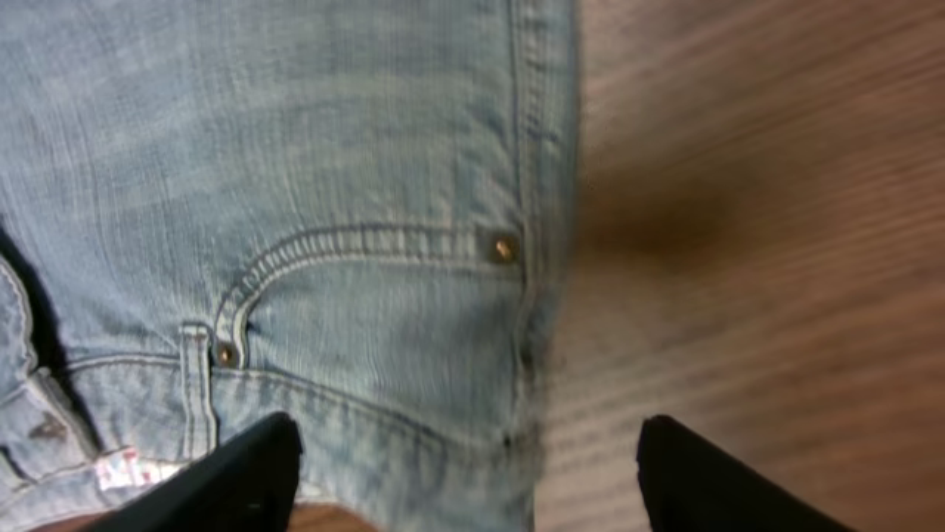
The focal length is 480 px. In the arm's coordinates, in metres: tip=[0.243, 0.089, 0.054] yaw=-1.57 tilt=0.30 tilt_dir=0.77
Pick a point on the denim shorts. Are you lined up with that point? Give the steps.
Denim shorts: pixel (287, 161)
Where the gripper would land: (505, 341)
Offset right in the image ≈ -0.070 m
Offset up in the image ≈ 0.053 m
Image right, in the arm's axes = (cos(yaw), sin(yaw)) = (cos(-1.57), sin(-1.57)) = (0.001, -1.000)
Image up, in the arm's axes = (-sin(yaw), cos(yaw)) = (1.000, 0.001)
Move = offset right · image right + offset up · image up = -0.070 · (0.001, -1.000) + 0.053 · (1.000, 0.001) = (0.053, 0.070) m
Goal = tip + move = (0.243, 0.089) + (0.053, 0.070) = (0.296, 0.159) m
Length of the move = √(0.053² + 0.070²) = 0.088 m
Lined up (within 0.02 m)? 0.088 ≥ 0.02, so no
